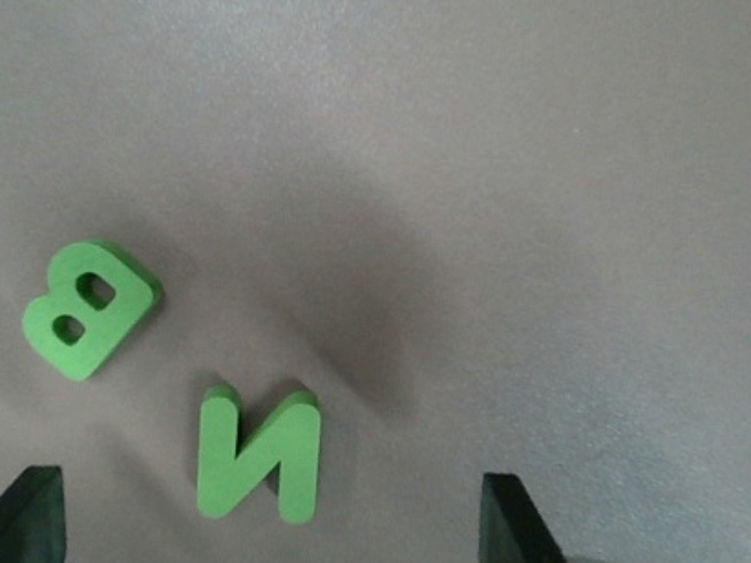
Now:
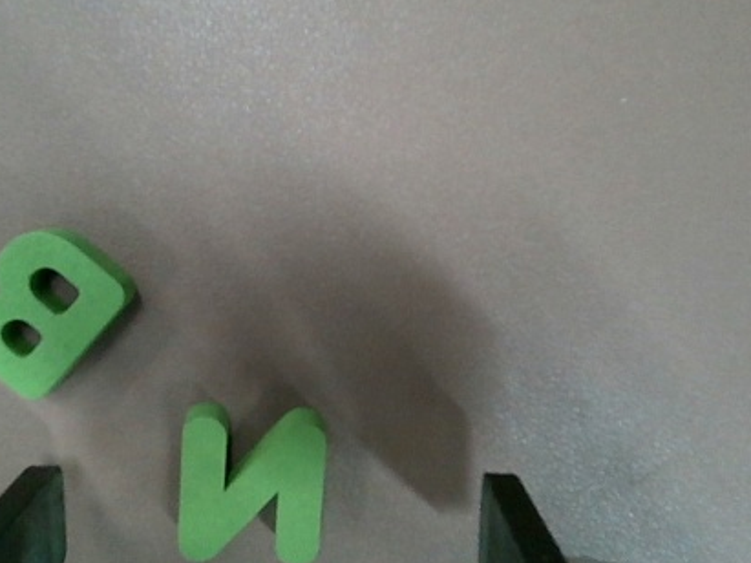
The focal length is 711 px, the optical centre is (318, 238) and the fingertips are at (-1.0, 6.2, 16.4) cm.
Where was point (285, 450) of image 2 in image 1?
[286, 426]
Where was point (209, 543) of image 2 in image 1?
[222, 503]
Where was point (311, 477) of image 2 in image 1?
[308, 450]
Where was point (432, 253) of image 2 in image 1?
[429, 247]
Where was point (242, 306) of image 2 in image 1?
[253, 303]
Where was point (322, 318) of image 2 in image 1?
[321, 314]
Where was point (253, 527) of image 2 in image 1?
[259, 490]
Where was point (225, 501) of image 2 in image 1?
[236, 468]
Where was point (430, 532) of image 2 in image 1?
[417, 496]
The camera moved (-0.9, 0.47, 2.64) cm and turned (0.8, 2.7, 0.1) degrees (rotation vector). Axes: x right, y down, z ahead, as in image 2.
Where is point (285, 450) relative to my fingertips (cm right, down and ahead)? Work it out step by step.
Match in image 1: (286, 426)
Lens distortion: small
Without the rotation = (286, 426) rotated by (-0.8, -2.7, -0.1) degrees = (252, 437)
Disparity in x = 252 - 285 = -33 px
Pixels from centre = 252 - 318 = -66 px
Depth = (focal length * move right - pixels from centre * move ahead) / disparity = (711 * (-0.9) - (-66) * 2.64) / (-33) = (-639.9 - (-174.24)) / (-33) = -465.66 / (-33) = 14.1 cm
Right of the camera = (x - centre x) * depth / focal length = (285 - 318) * 14.1 / 711 = -0.7 cm
Down from the camera = (y - centre y) * depth / focal length = (450 - 238) * 14.1 / 711 = 4.2 cm
Offset = (right, down, depth) - fingertips = (-0.7, 4.2, 14.1) - (-1.0, 6.2, 16.4) = (0.3, -2.0, -2.3) cm
If I closed now, would that point be between the fingertips? no
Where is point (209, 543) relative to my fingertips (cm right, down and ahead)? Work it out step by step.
Match in image 1: (222, 503)
Lens distortion: small
Without the rotation = (222, 503) rotated by (-0.8, -2.7, -0.1) degrees = (188, 517)
Disparity in y = 517 - 543 = -26 px
Pixels from centre = 517 - 238 = 279 px
Depth = (focal length * move down - pixels from centre * move ahead) / disparity = (711 * 0.47 - 279 * 2.64) / (-26) = (334.17 - 736.56) / (-26) = -402.39 / (-26) = 15.5 cm
Right of the camera = (x - centre x) * depth / focal length = (209 - 318) * 15.5 / 711 = -2.4 cm
Down from the camera = (y - centre y) * depth / focal length = (543 - 238) * 15.5 / 711 = 6.6 cm
Offset = (right, down, depth) - fingertips = (-2.4, 6.6, 15.5) - (-1.0, 6.2, 16.4) = (-1.4, 0.4, -0.9) cm
If I closed now, would that point be between the fingertips? yes
